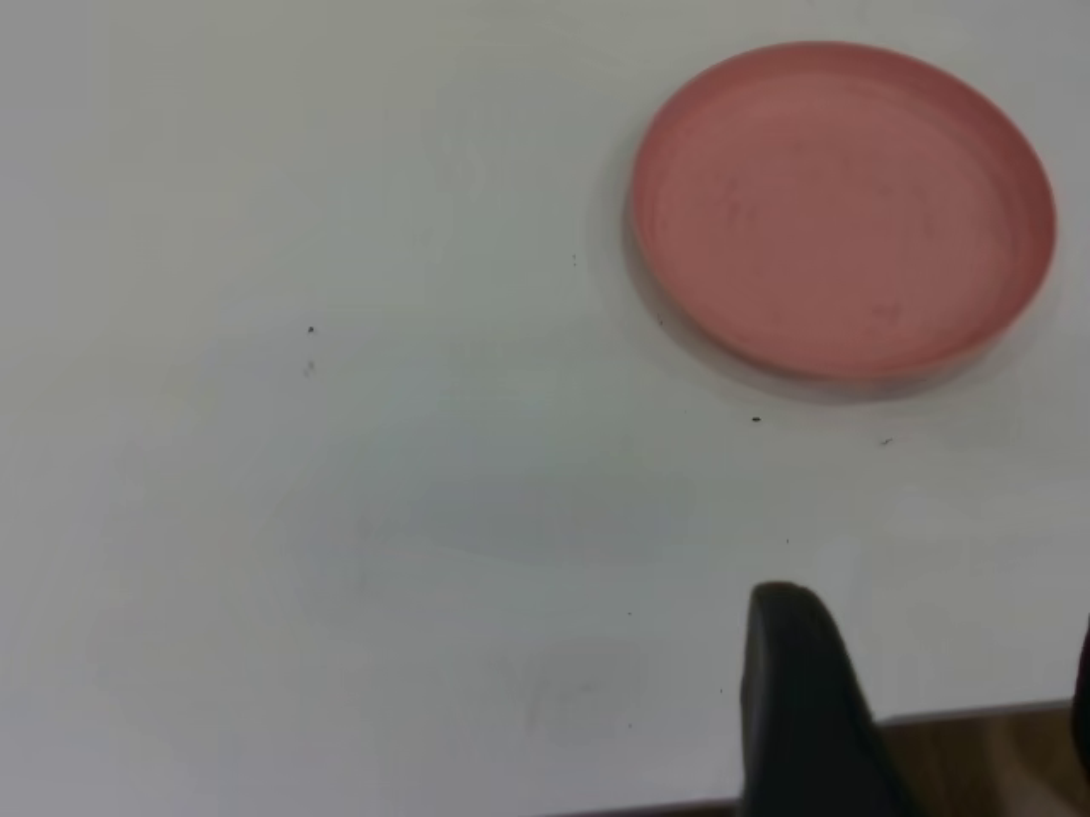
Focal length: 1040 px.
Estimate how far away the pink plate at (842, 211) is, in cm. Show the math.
Actual size ≈ 19.9 cm
Edges: (636, 170), (1050, 253)
Size in the image = √((1050 - 636)² + (253 - 170)²) = 422 px
Depth = focal length × actual size / size in the image = 1040 × 19.9 / 422 = 49.0 cm
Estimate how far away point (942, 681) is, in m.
0.419
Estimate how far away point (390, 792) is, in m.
0.405
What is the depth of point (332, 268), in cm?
51.5
